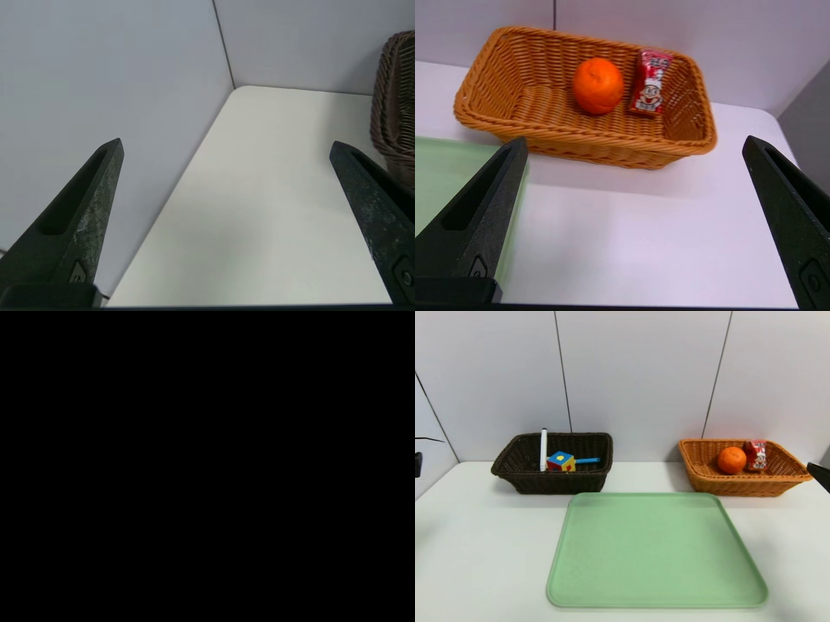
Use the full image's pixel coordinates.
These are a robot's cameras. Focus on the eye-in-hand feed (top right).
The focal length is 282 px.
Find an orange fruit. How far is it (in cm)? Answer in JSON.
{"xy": [598, 86], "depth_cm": 36.3}
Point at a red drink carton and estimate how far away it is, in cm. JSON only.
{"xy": [649, 84], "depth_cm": 38.2}
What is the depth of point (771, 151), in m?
0.103
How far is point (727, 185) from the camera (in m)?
0.394
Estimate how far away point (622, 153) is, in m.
0.339
